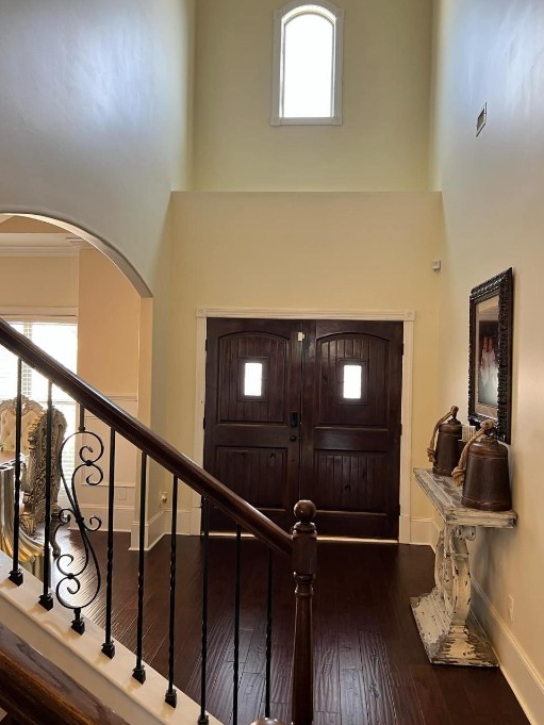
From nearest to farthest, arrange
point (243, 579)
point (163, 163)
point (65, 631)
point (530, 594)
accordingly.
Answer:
point (65, 631) → point (530, 594) → point (243, 579) → point (163, 163)

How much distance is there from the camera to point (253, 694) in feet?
9.28

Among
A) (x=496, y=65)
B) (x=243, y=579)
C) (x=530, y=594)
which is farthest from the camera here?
(x=243, y=579)

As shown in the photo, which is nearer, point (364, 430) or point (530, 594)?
point (530, 594)

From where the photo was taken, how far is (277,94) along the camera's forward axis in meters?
6.40

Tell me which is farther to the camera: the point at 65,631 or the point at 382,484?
the point at 382,484

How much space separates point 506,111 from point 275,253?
255 centimetres

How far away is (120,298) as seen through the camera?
18.2 feet

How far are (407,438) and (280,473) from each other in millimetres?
1233

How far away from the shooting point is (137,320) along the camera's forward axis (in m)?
5.54

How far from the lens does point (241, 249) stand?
545 cm

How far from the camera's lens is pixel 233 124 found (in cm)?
642

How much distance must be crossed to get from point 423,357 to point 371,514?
5.11 feet

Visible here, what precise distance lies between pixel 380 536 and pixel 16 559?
397 centimetres

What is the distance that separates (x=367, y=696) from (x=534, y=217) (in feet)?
8.15

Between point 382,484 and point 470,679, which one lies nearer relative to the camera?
point 470,679

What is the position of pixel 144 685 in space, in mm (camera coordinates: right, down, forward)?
(-472, 1192, 2141)

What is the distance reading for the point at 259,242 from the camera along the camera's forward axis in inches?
214

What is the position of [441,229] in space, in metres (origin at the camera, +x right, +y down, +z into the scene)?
(1.53, -1.20, 5.21)

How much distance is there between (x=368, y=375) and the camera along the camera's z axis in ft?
17.8

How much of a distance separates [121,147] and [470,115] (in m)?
2.54

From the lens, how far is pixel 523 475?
290cm

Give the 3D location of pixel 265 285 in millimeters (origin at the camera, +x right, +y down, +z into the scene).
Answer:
(-59, -722, 5447)
